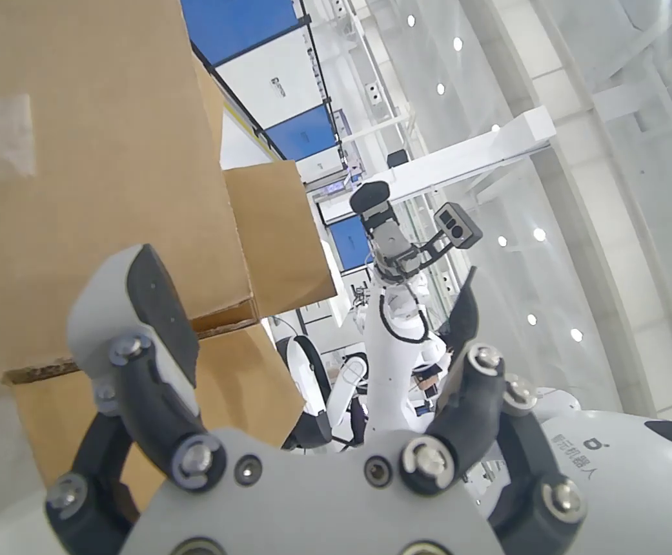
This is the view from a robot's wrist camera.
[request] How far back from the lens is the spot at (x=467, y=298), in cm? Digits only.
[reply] 11.0
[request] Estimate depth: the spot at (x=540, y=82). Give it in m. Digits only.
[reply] 3.905
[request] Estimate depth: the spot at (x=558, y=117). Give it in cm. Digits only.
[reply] 395.5
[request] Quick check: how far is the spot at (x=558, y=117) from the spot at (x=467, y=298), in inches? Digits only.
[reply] 206.4
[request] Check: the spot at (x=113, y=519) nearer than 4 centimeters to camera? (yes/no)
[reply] no
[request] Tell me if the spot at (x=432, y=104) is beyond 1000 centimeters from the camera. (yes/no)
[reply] no
